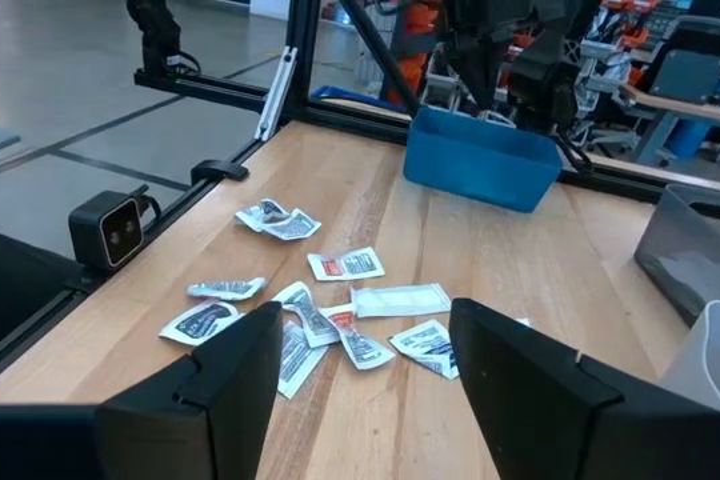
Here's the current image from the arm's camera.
1. How far off is the white printed packet located at column 212, row 315 from the fingertips in each gripper direction (cm)?
Approximately 9.0 cm to the left, 10.0 cm down and 16.9 cm forward.
2. How far left or right should I steer the arm to line up with the dark grey bin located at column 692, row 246 (cm)?
For the dark grey bin: 32.2 cm to the right.
3. How far to go forward till I'm level with the dark grey bin (cm)?
26.9 cm along the approach axis.
4. is it lined up with the small white packet located at column 358, row 266 within 5.1 cm or not
True or false?
false
